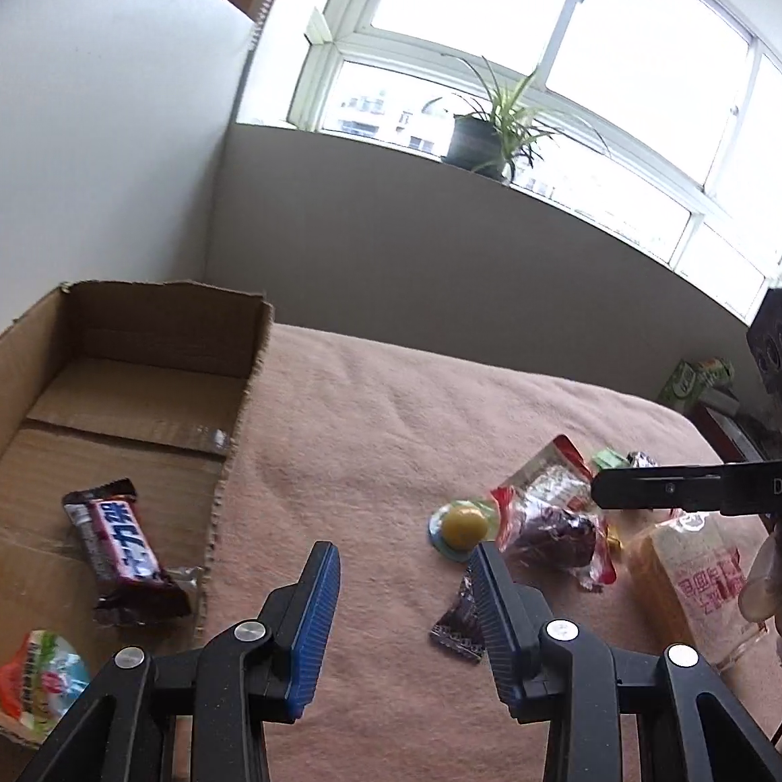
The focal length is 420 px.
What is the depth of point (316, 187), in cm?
59.9
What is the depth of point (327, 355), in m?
0.329
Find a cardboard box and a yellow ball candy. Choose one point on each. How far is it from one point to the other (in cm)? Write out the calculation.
Cardboard box: pixel (108, 382), depth ≈ 22.4 cm
Yellow ball candy: pixel (464, 525), depth ≈ 21.8 cm
Gap in the image plane ≈ 24.5 cm
Depth gap = 22.4 − 21.8 = 0.6 cm
Total distance = √(gap in the image plane² + depth gap²) = √(24.5² + 0.6²) = 24.5 cm
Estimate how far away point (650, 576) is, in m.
0.210
